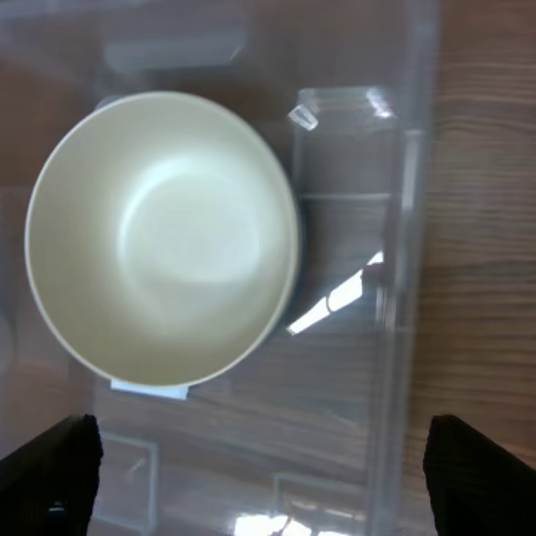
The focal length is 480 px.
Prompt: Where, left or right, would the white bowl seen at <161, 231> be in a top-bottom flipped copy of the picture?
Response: left

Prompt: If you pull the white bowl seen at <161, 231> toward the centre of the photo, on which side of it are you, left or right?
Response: right

